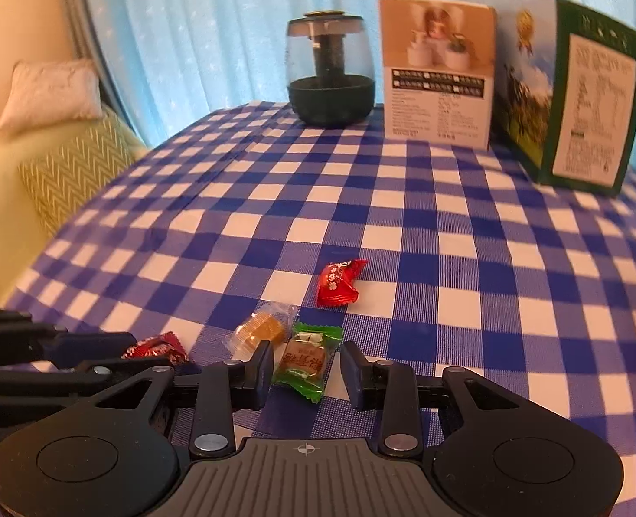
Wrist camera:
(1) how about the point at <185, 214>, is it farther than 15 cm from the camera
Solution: Yes
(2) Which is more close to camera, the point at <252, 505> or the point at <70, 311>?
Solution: The point at <252, 505>
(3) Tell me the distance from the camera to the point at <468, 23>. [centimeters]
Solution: Approx. 25.3 cm
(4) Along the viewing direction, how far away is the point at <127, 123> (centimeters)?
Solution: Approx. 109.1 cm
